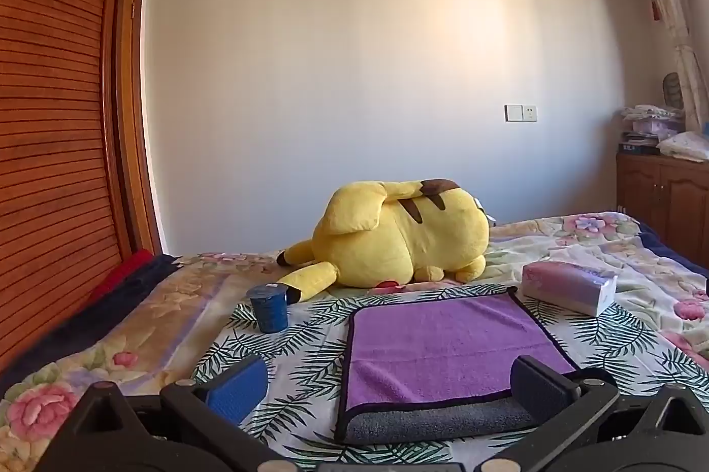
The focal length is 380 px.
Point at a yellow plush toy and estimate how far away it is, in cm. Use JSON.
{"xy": [398, 235], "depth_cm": 77.1}
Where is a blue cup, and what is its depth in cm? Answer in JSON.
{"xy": [269, 308], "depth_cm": 55.8}
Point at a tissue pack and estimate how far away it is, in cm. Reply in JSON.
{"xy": [571, 288], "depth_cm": 55.8}
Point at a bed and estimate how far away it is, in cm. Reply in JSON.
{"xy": [693, 326], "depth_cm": 48.6}
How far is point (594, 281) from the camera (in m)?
0.529
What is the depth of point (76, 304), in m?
0.586
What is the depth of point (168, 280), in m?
0.767
